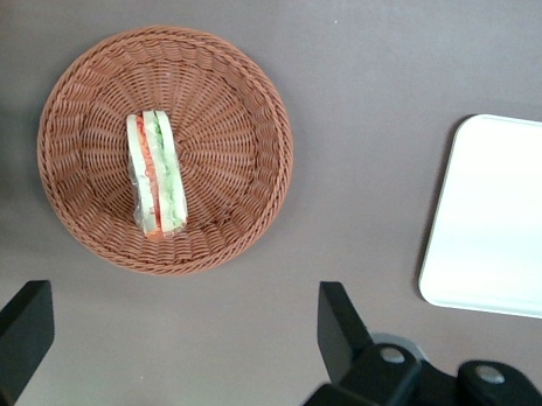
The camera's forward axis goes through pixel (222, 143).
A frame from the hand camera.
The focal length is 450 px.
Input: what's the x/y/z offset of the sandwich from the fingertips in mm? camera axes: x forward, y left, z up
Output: (328, 54, -24)
